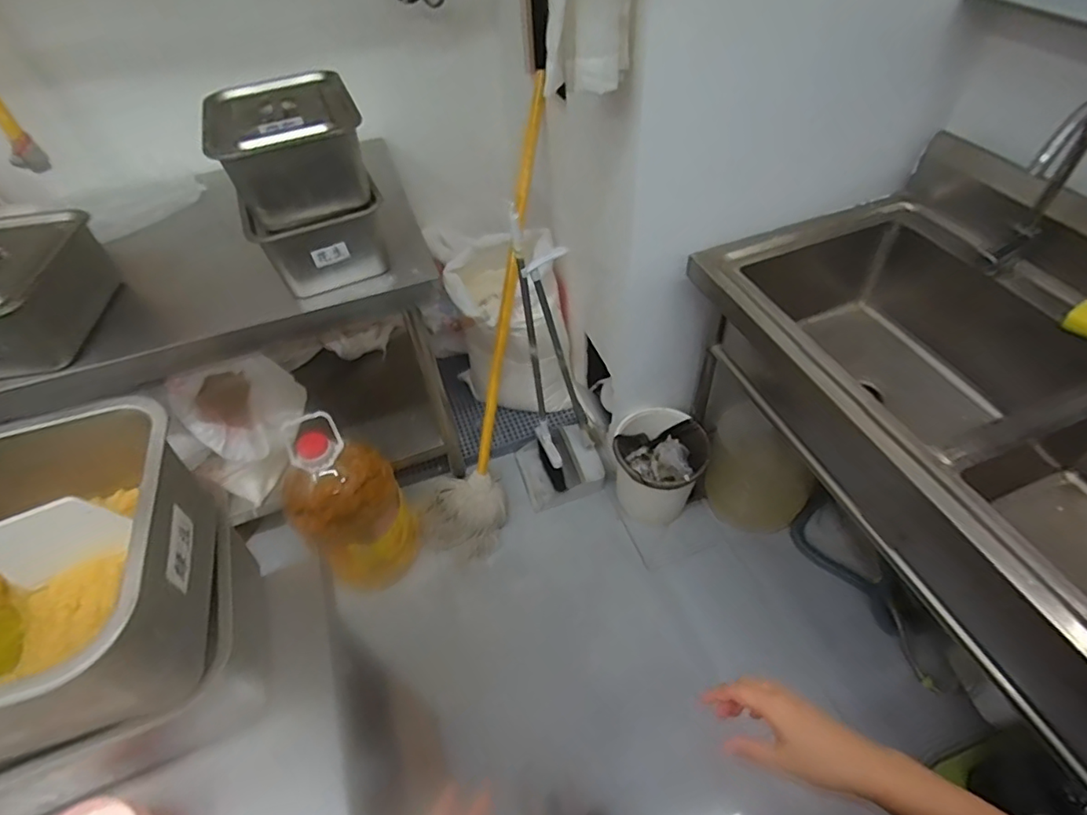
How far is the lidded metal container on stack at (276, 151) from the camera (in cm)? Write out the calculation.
Edge pixels: (202, 151), (361, 120)
Real size ≈ 30.6 cm
Size in pixels = √((361 - 202)² + (151 - 120)²) = 162 px
Focal length ≈ 540 px
Depth = focal length · real size / size in pixels = 540 · 30.6 / 162 = 102.0 cm
